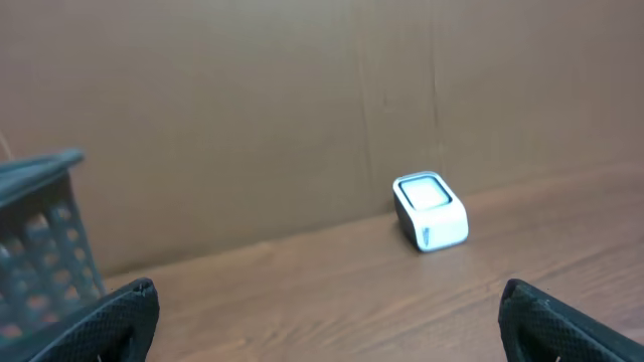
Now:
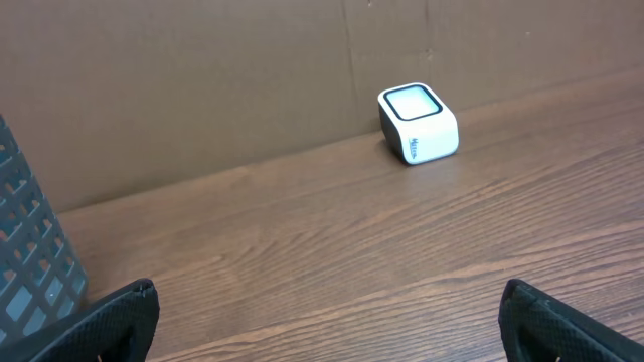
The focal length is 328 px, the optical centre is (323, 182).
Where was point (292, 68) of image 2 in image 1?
[315, 156]
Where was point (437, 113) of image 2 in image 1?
[447, 203]
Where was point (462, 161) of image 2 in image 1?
[472, 250]
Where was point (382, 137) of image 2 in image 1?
[397, 219]
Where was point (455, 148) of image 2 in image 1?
[465, 237]
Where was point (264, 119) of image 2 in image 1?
[287, 199]
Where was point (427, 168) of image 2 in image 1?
[439, 256]
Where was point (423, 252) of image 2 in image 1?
[436, 349]
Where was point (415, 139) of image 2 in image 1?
[427, 228]
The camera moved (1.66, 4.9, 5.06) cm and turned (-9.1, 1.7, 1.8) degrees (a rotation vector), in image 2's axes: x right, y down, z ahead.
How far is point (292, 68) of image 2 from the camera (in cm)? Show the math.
Same point in image 1: (315, 156)
Lens distortion: small
Corrected for the turn = (315, 156) rotated by (9.1, -1.7, -1.8) degrees = (303, 103)
Disparity in y = 103 - 68 = 35 px
Pixels from centre = 103 - 182 = -79 px
Depth = (focal length × move down - pixels from centre × move ahead) / disparity = (328 × 4.9 - (-79) × 5.06) / 35 = (1607.2 - (-399.74)) / 35 = 2006.94 / 35 = 57.3 cm
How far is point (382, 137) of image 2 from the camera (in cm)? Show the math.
Same point in image 1: (397, 219)
Lens distortion: small
Corrected for the turn = (397, 219) rotated by (9.1, -1.7, -1.8) degrees = (387, 165)
Disparity in y = 165 - 137 = 28 px
Pixels from centre = 165 - 182 = -17 px
Depth = (focal length × move down - pixels from centre × move ahead) / disparity = (328 × 4.9 - (-17) × 5.06) / 28 = (1607.2 - (-86.02)) / 28 = 1693.22 / 28 = 60.5 cm
